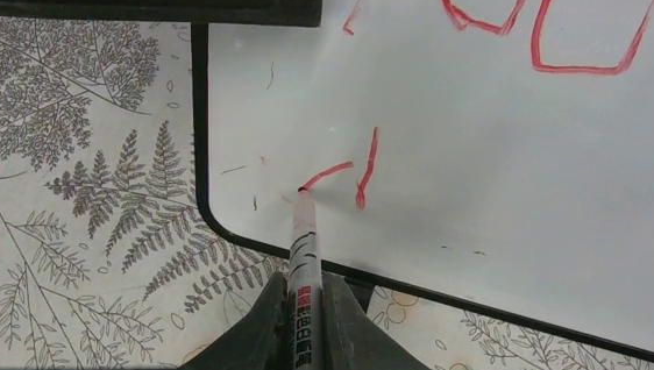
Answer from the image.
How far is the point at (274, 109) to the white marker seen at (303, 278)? About 6.9 centimetres.
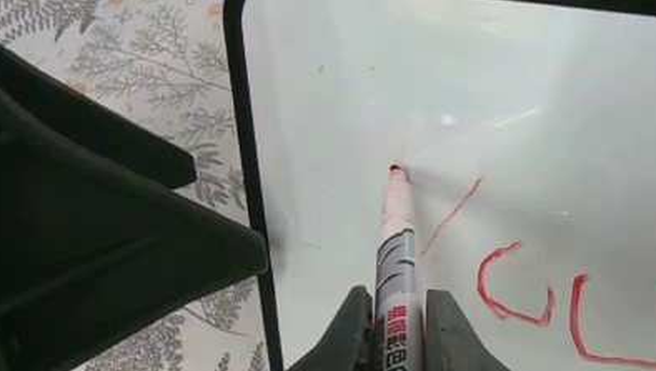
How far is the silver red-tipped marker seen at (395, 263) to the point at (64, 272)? About 9.0 centimetres.
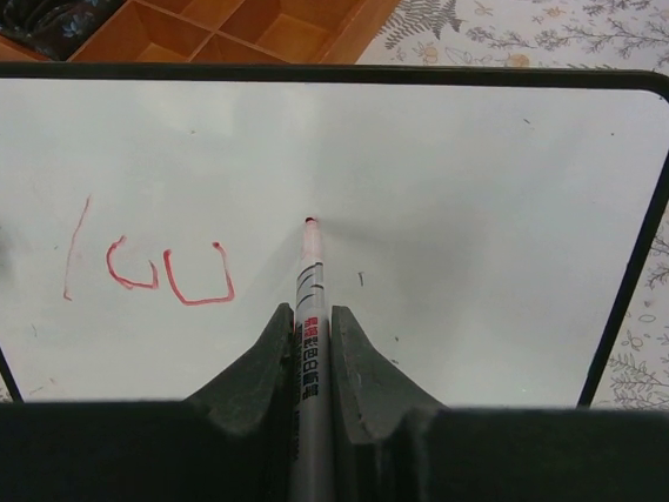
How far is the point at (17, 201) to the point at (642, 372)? About 35.8 centimetres.
